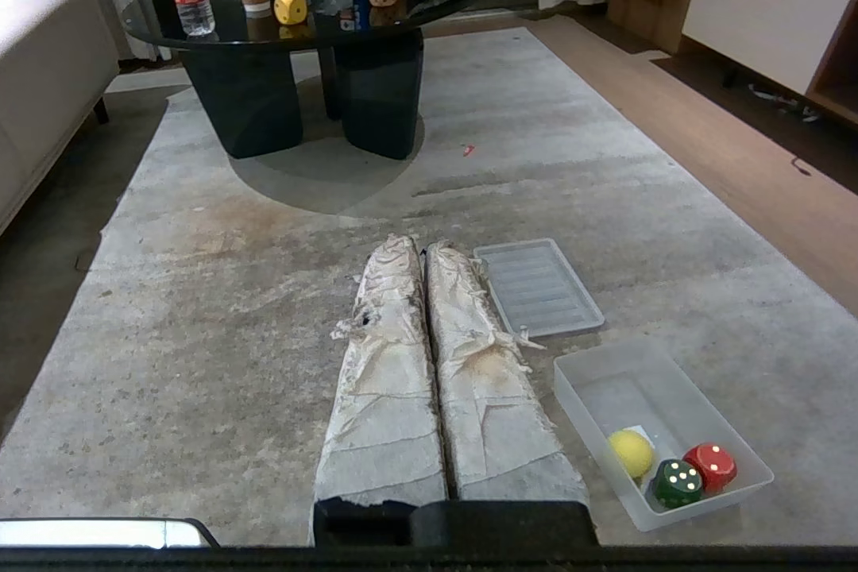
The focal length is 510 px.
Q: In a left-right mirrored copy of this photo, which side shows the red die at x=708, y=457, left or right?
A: left
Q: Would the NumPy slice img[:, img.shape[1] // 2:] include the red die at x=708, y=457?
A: yes
